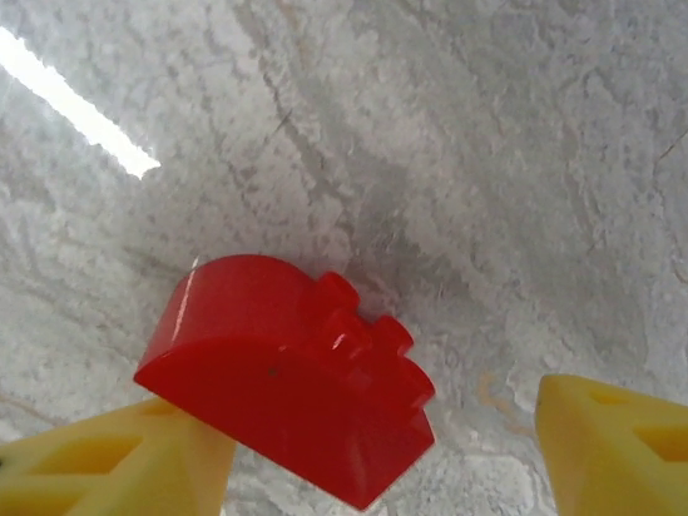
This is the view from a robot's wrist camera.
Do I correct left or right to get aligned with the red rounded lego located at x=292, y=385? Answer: left
